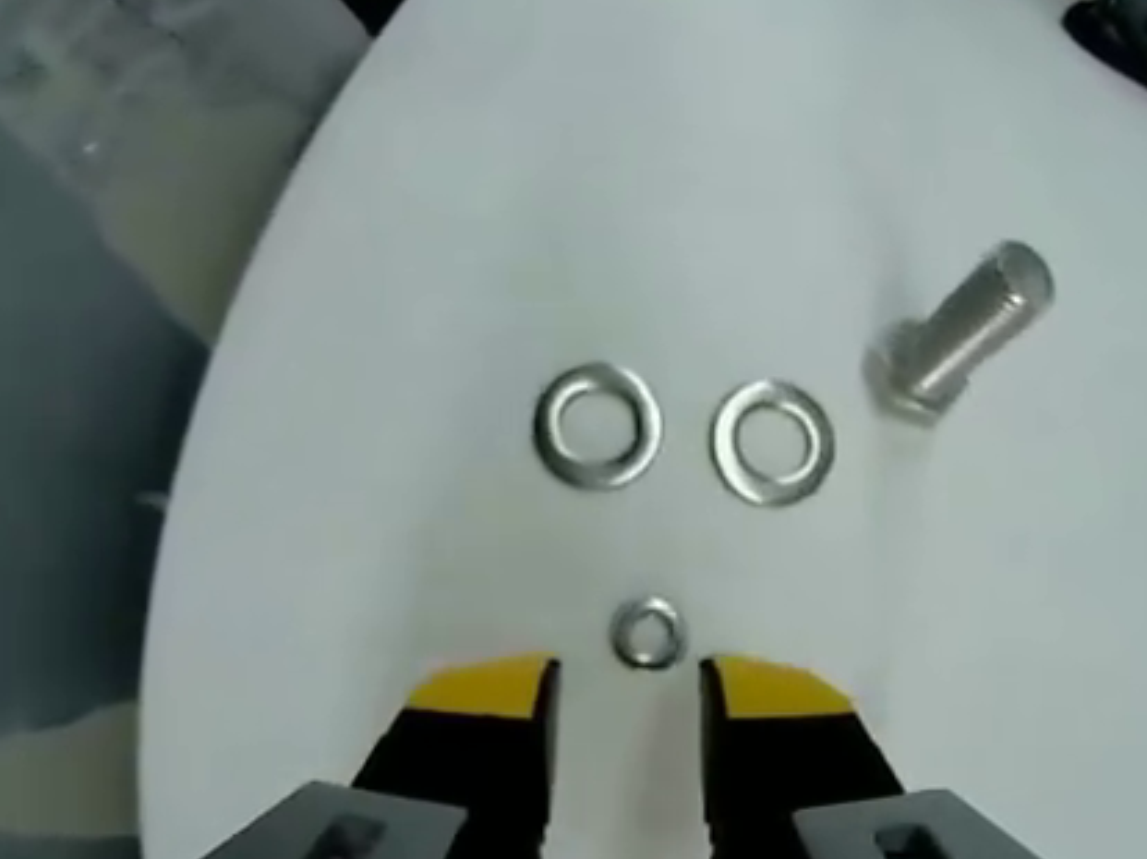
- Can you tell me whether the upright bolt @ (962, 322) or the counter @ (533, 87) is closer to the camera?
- The nearer one is the upright bolt.
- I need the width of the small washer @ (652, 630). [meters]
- I'd say 0.019 meters.
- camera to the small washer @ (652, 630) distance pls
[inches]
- It's roughly 5.7 inches from the lens.
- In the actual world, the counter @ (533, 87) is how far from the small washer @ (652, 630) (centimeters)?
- The distance is about 20.2 centimeters.
